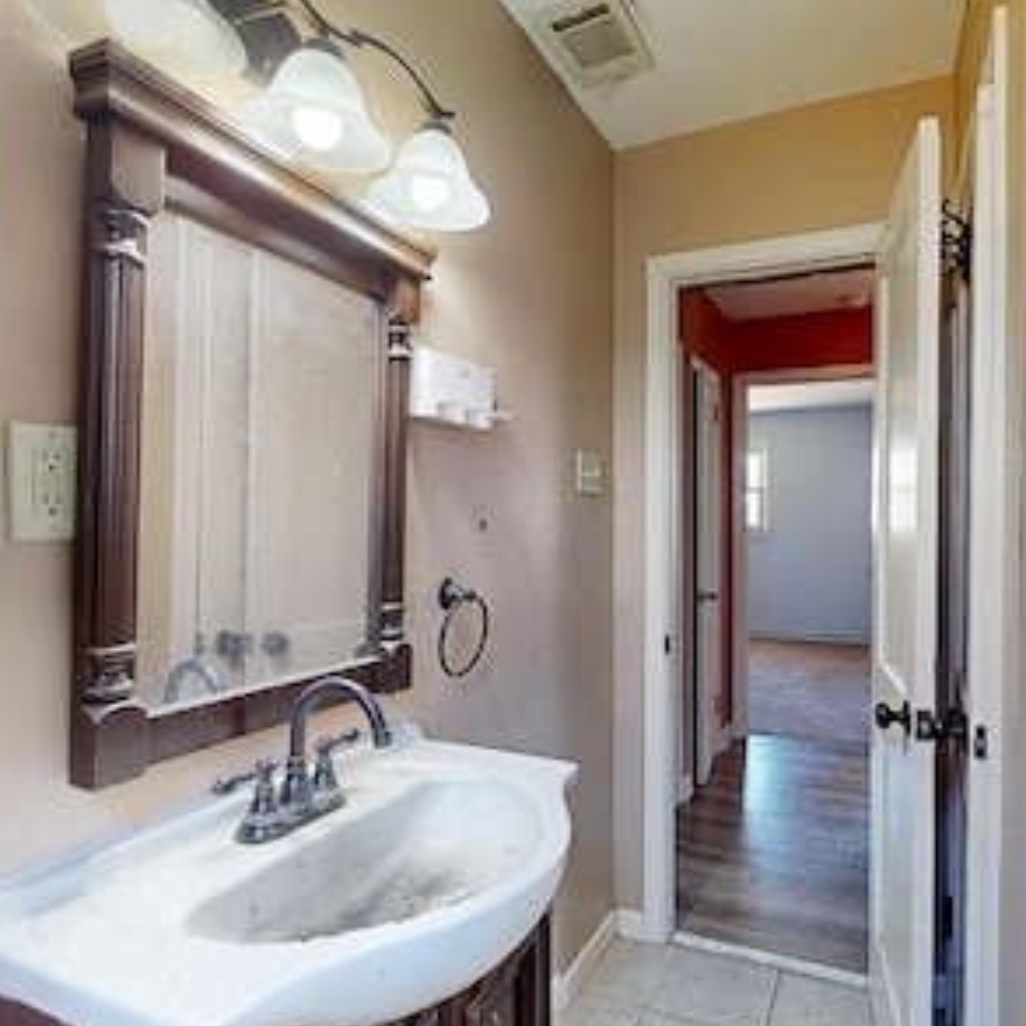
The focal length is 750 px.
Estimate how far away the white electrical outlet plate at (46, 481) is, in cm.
83.8
